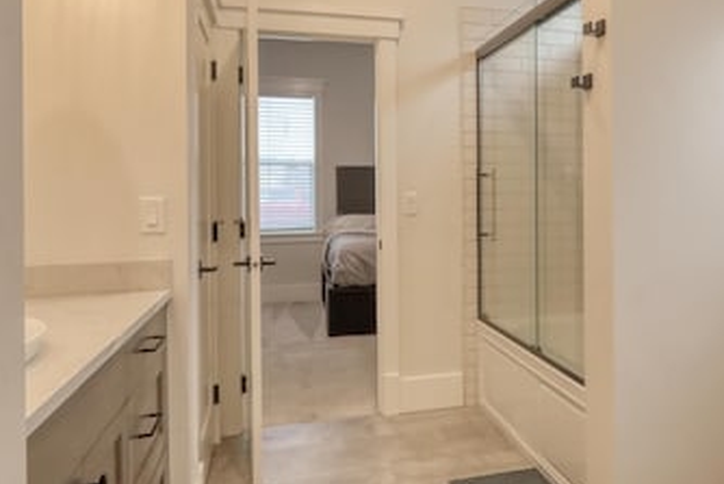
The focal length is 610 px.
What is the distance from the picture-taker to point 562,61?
104 inches

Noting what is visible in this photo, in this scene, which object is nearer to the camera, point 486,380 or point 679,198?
point 679,198

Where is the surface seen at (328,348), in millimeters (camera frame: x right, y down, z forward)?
(-215, 804, 4935)

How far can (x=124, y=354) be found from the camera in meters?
1.62

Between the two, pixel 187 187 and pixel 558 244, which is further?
pixel 558 244

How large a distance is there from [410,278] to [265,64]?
168 inches

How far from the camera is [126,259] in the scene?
7.23 feet

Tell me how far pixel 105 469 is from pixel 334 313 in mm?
3827

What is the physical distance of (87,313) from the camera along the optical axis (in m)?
1.84

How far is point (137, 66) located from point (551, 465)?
2235 millimetres

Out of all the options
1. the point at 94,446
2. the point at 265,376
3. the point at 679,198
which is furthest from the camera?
the point at 265,376

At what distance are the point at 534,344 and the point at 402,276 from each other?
86 centimetres

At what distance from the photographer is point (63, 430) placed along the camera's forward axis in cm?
119

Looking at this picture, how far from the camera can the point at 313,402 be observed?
3.76 m

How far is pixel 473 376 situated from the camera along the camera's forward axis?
3510 mm

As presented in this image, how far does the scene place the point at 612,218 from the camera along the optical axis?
176cm

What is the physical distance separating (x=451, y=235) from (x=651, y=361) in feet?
5.79

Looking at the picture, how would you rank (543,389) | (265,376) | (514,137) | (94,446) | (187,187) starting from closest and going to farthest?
(94,446)
(187,187)
(543,389)
(514,137)
(265,376)

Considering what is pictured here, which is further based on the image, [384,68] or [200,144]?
[384,68]

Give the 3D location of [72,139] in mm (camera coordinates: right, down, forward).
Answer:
(-920, -345, 2179)

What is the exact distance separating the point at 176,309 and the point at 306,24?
1.74m

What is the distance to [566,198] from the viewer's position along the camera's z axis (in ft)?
8.86

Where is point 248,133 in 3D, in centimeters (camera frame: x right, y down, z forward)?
(-46, -47, 268)
